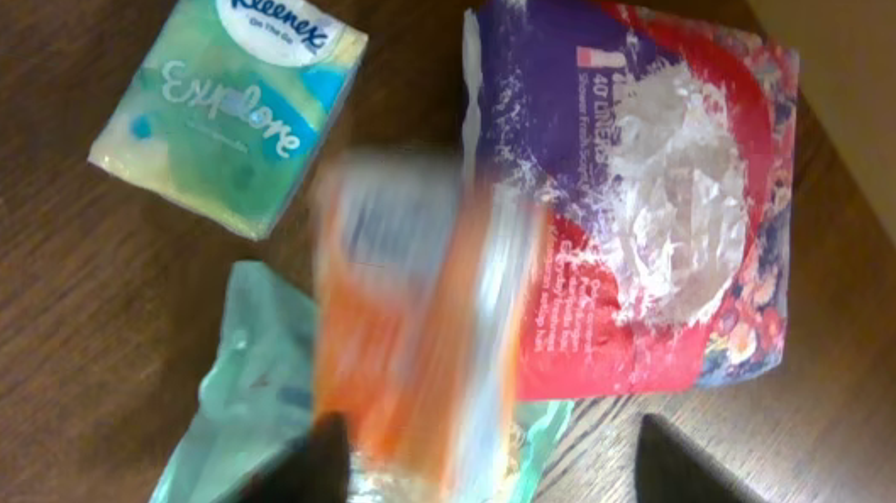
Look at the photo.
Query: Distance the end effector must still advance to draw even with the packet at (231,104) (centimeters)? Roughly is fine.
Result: Looks like 9 centimeters.
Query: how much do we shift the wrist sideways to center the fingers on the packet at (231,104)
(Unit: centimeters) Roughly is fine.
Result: From here, 8 centimeters to the left.
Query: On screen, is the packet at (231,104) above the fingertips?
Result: Yes.
